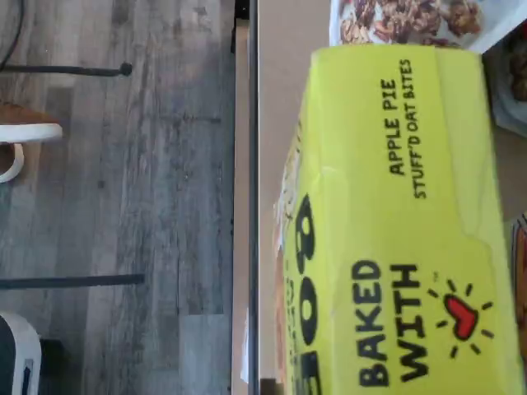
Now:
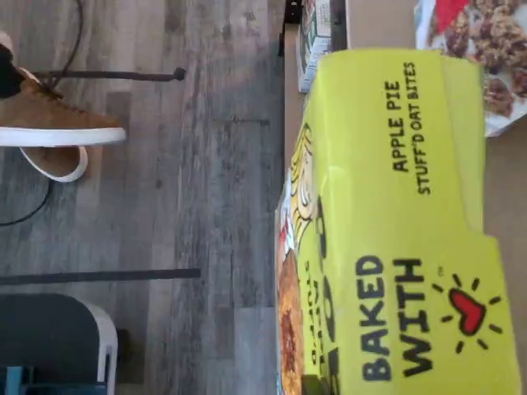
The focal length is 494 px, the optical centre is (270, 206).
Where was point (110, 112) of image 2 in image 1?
[51, 108]
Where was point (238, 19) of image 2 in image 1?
[189, 14]
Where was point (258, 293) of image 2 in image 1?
[206, 299]
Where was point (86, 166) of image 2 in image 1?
[22, 165]
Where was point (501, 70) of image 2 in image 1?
[404, 35]
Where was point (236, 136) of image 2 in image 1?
[186, 134]
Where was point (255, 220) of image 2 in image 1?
[204, 223]
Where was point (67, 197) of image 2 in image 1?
[2, 198]
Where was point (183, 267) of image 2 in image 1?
[125, 273]
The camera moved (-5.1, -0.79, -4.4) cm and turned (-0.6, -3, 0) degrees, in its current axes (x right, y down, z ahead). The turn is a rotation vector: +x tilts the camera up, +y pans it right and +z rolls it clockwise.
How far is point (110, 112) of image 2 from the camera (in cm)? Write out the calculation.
Match in image 1: (51, 108)
Lens distortion: small
Corrected for the turn = (51, 108) rotated by (0.6, 3, 0) degrees = (81, 105)
Shift in x = 81 − 110 = -29 px
Pixels from centre = 81 − 270 = -189 px
Depth = (focal length × move right − pixels from centre × move ahead) / shift = (494 × (-5.1) − (-189) × (-4.4)) / (-29) = (-2519.4 − 831.6) / (-29) = -3351 / (-29) = 115.6 cm
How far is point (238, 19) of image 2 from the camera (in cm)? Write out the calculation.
Match in image 1: (189, 14)
Lens distortion: small
Corrected for the turn = (189, 14) rotated by (0.6, 3, 0) degrees = (215, 9)
Shift in x = 215 − 238 = -23 px
Pixels from centre = 215 − 270 = -55 px
Depth = (focal length × move right − pixels from centre × move ahead) / shift = (494 × (-5.1) − (-55) × (-4.4)) / (-23) = (-2519.4 − 242) / (-23) = -2761.4 / (-23) = 120.1 cm
